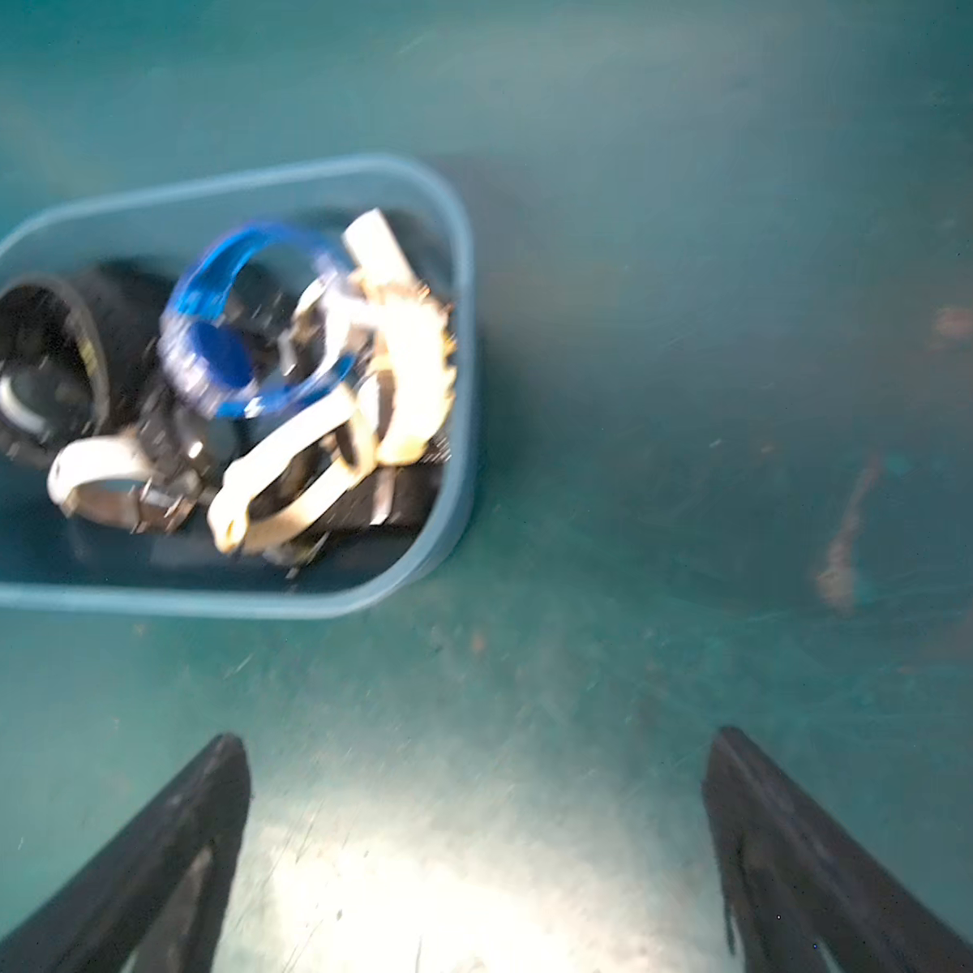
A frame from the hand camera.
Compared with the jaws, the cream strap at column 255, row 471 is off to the left.
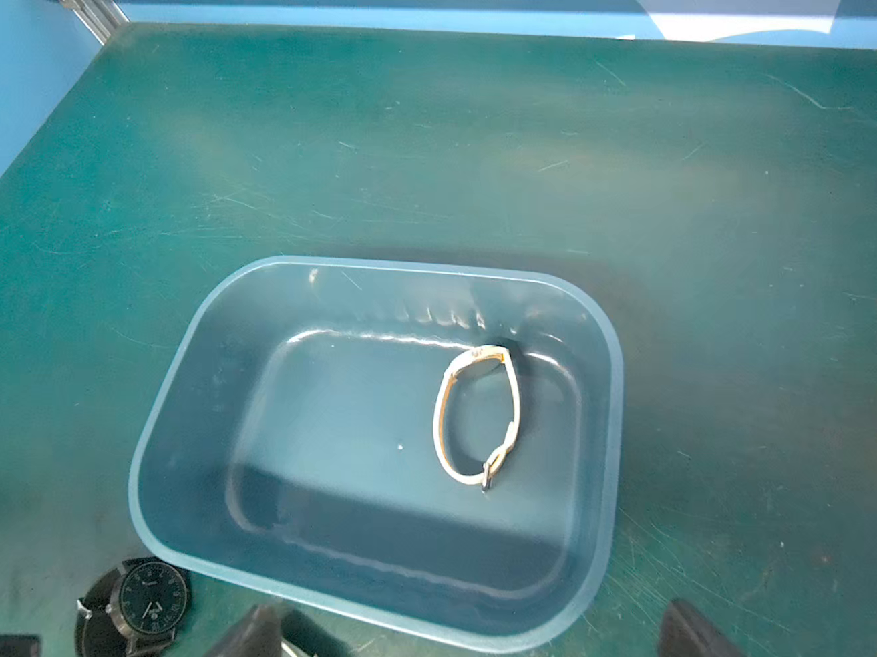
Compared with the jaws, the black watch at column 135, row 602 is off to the left.
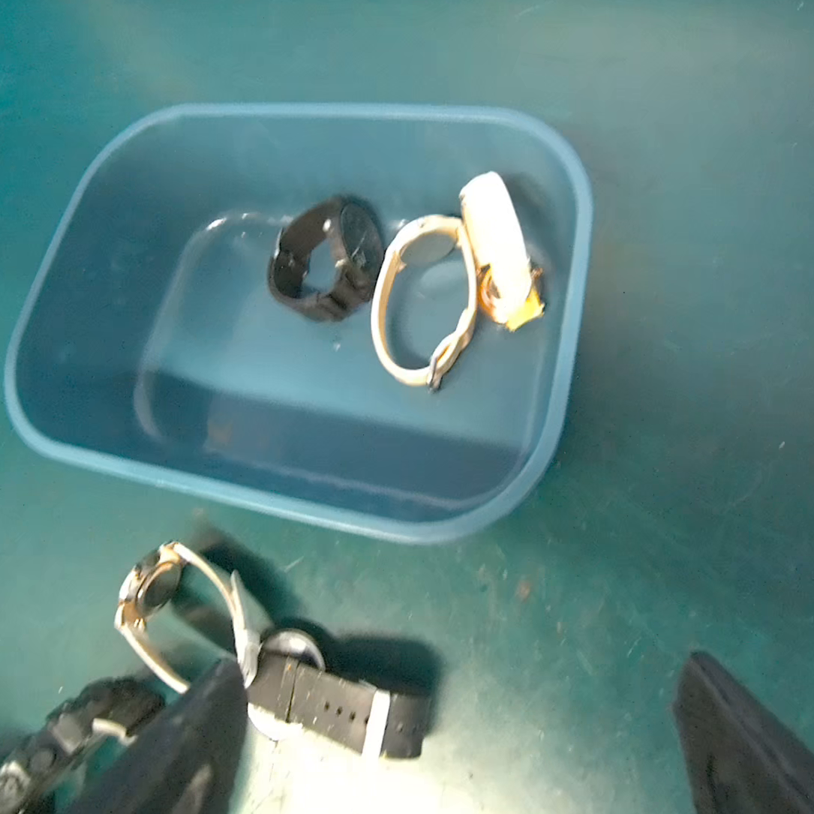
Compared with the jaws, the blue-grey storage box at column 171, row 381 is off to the left.
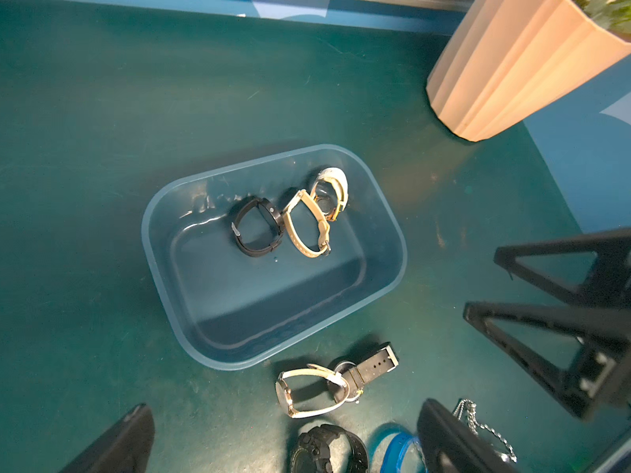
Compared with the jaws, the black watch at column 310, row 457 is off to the right.
